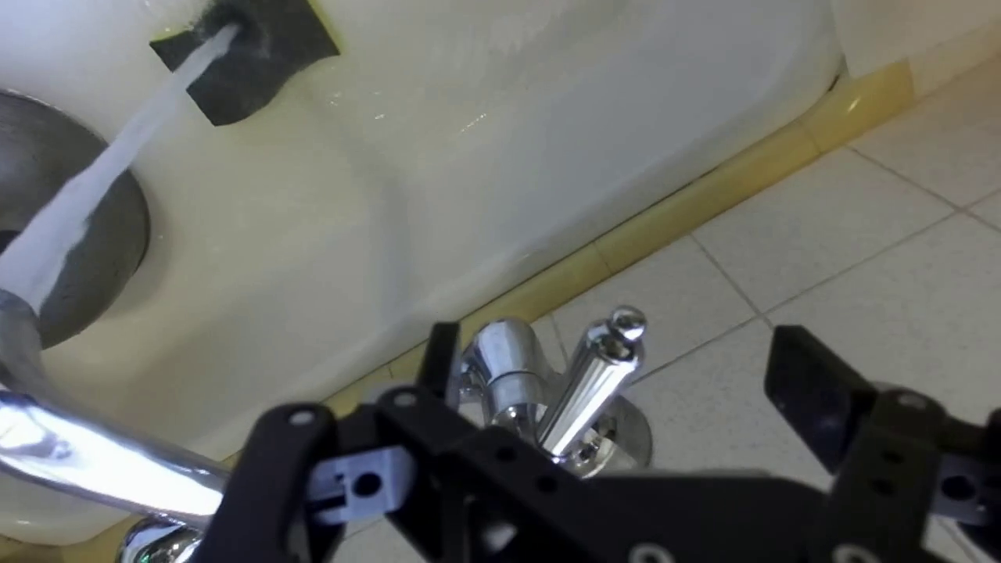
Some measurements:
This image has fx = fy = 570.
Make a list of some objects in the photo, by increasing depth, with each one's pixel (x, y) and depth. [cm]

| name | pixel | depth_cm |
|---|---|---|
| chrome faucet handle | [609, 350] | 17.4 |
| chrome faucet | [579, 417] | 18.4 |
| black sponge | [276, 40] | 42.3 |
| white sink | [452, 152] | 50.9 |

